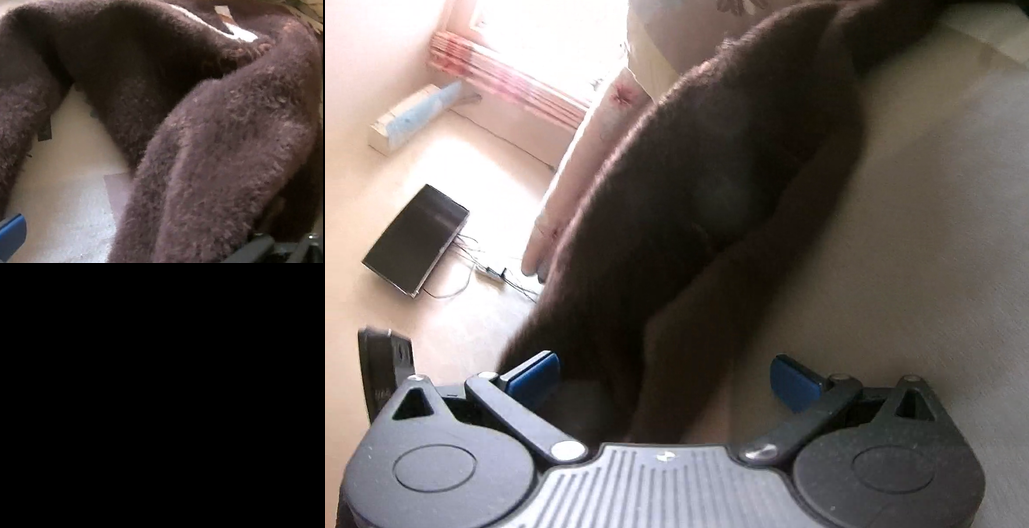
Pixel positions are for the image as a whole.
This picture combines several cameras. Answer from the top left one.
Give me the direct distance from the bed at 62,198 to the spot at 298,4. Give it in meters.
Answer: Roughly 0.70 meters
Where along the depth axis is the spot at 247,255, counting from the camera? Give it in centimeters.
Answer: Roughly 8 centimeters
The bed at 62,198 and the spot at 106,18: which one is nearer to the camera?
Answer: The bed at 62,198
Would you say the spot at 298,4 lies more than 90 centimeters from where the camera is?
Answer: No
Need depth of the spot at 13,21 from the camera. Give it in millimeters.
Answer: Roughly 213 millimeters
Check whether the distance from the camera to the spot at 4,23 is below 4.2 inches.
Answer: No
